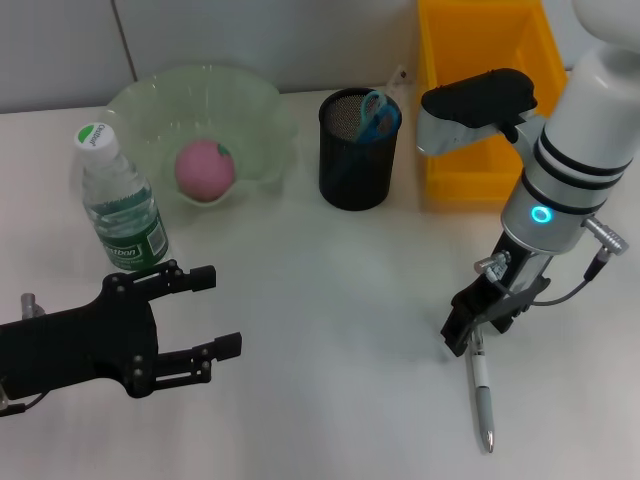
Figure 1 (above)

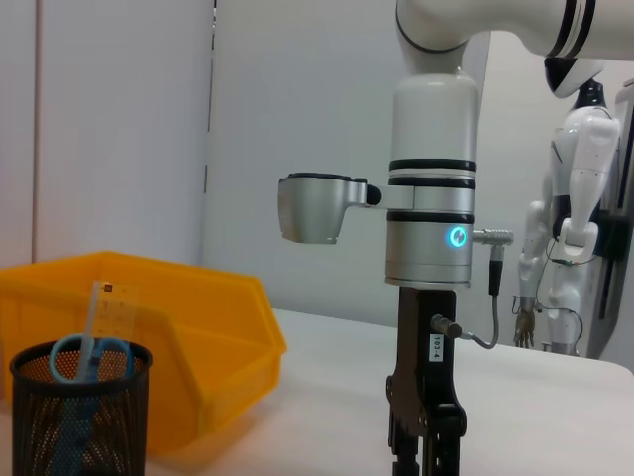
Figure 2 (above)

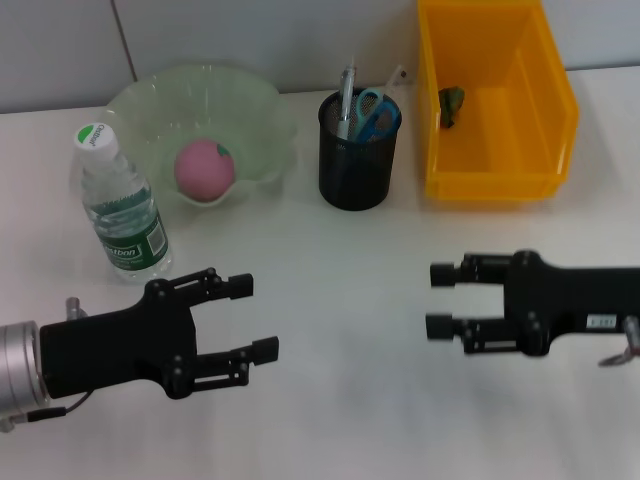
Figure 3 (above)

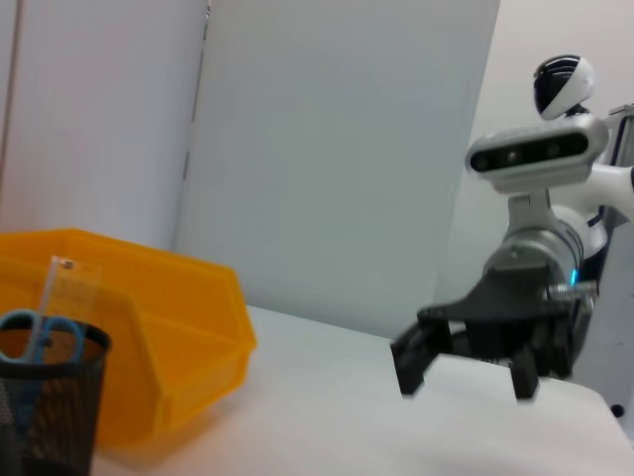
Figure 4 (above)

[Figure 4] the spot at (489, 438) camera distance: 56.6 centimeters.
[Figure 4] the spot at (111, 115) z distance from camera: 67.2 centimeters.
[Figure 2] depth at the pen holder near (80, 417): 33.6 centimeters.
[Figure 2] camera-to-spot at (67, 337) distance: 39.6 centimeters.
